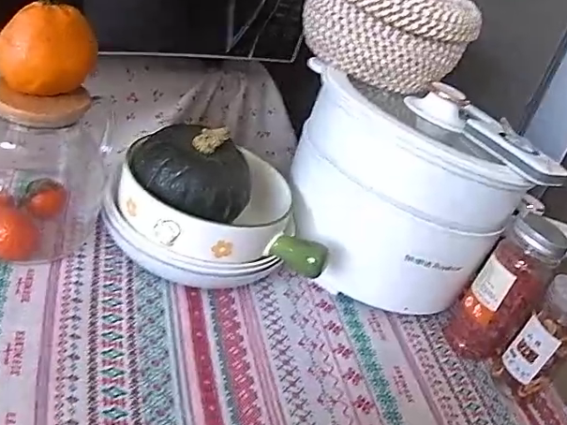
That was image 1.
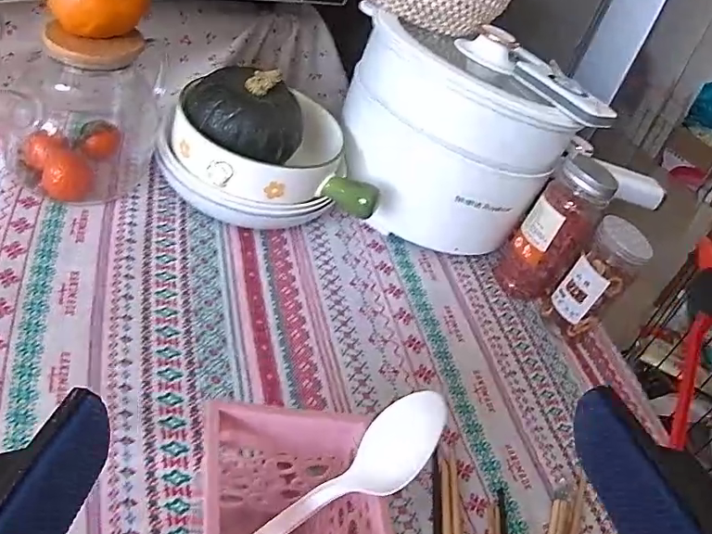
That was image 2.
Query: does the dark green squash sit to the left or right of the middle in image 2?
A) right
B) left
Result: B
